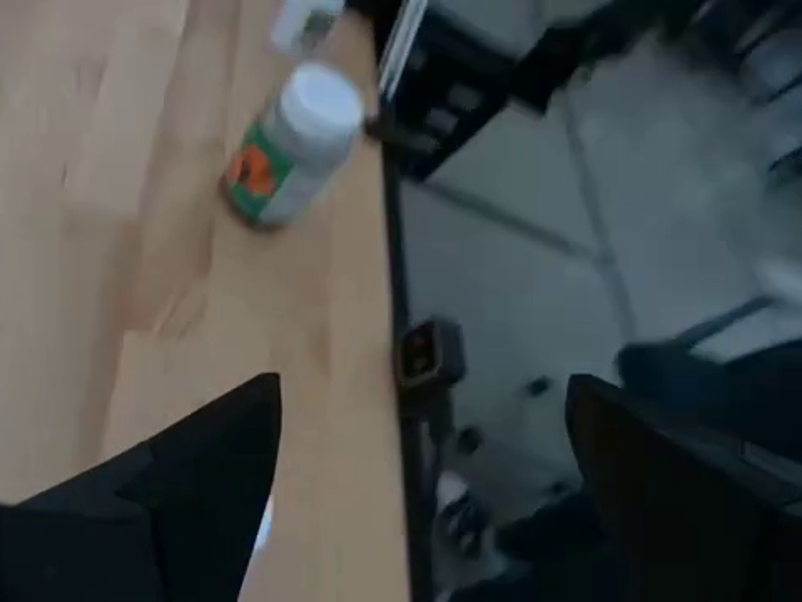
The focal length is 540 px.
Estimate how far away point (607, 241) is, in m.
2.56
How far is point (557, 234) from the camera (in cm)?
233.1
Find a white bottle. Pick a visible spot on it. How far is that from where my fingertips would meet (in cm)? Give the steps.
Where the fingertips would meet: pixel (431, 401), depth ≈ 11.0 cm
White bottle: pixel (289, 39), depth ≈ 49.3 cm
Forward = object depth - fingertip depth = 49.3 - 11.0 = 38.3 cm
Right of the fingertips ≈ -9.4 cm
Down from the fingertips ≈ -26.3 cm
Straight-line distance = sqrt(forward^2 + right^2 + down^2) = sqrt(38.3^2 + (-9.4)^2 + (-26.3)^2) = 47.4 cm
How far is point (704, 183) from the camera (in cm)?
360.7
